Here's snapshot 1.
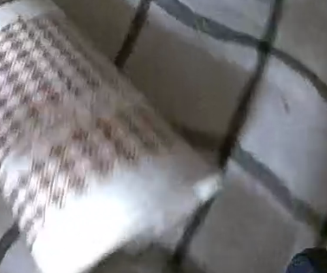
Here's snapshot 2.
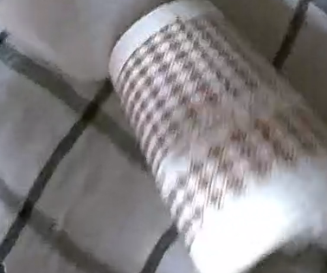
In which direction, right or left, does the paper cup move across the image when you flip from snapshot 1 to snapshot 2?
right
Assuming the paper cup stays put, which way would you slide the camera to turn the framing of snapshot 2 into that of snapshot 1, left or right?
right
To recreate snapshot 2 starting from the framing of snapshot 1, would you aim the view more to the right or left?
left
